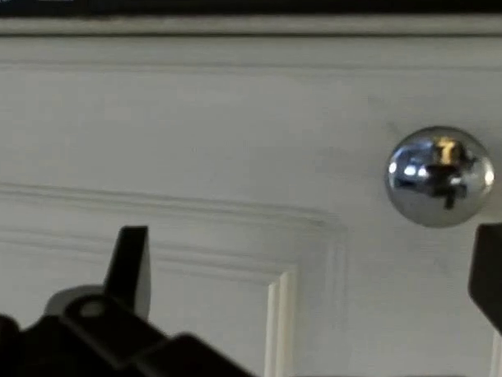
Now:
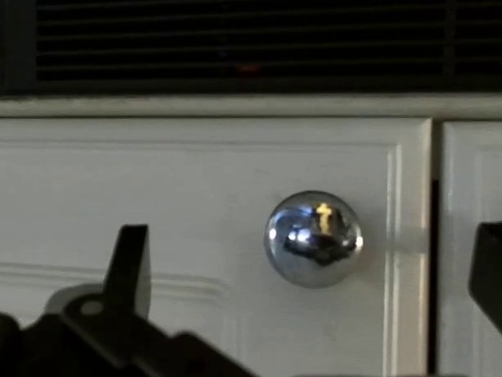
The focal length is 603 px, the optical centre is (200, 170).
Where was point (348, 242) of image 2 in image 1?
[468, 177]
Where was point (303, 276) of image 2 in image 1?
[425, 215]
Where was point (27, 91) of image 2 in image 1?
[115, 11]
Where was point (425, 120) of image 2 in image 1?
out of view
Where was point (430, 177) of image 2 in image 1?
out of view
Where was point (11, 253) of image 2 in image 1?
[106, 180]
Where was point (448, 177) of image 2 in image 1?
out of view
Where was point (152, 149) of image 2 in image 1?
[252, 73]
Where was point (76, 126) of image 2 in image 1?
[168, 47]
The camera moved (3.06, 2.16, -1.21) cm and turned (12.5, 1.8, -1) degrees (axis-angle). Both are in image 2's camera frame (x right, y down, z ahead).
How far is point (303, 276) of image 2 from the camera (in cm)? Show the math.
Match in image 1: (425, 215)
Lens distortion: small
With the camera's turn undone = (425, 215) rotated by (-12.5, -1.8, 1) degrees = (410, 354)
Shift in x = 410 - 303 = 107 px
Pixels from centre = 410 - 200 = 210 px
Depth = (focal length * move right - pixels from centre * move ahead) / shift = (603 * 3.06 - 210 * (-1.21)) / 107 = (1845.18 - (-254.1)) / 107 = 2099.28 / 107 = 19.6 cm
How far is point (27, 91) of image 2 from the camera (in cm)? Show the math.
Match in image 1: (115, 11)
Lens distortion: small
With the camera's turn undone = (115, 11) rotated by (-12.5, -1.8, 1) degrees = (100, 144)
Shift in x = 100 - 27 = 73 px
Pixels from centre = 100 - 200 = -100 px
Depth = (focal length * move right - pixels from centre * move ahead) / shift = (603 * 3.06 - (-100) * (-1.21)) / 73 = (1845.18 - 121) / 73 = 1724.18 / 73 = 23.6 cm
